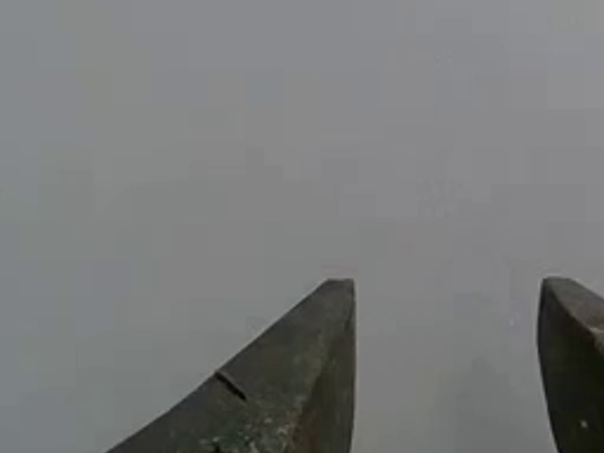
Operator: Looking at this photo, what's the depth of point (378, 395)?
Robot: 6.4 inches
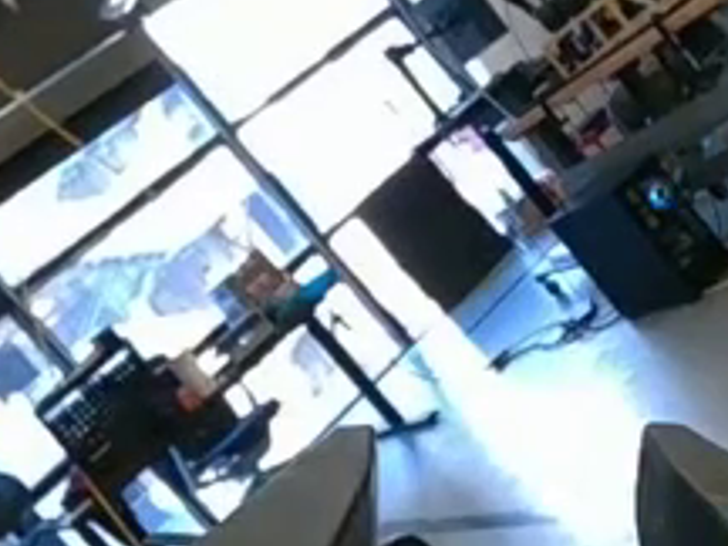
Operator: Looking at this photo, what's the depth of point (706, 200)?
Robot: 149.0 inches
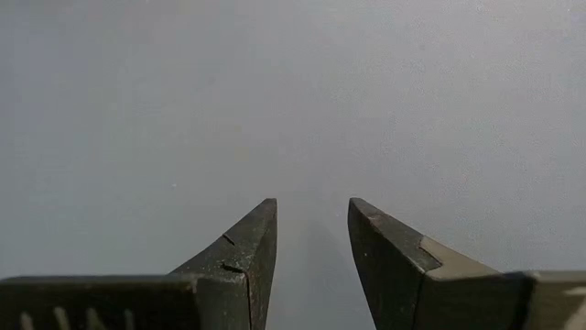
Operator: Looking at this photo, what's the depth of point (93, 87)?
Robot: 9.3 inches
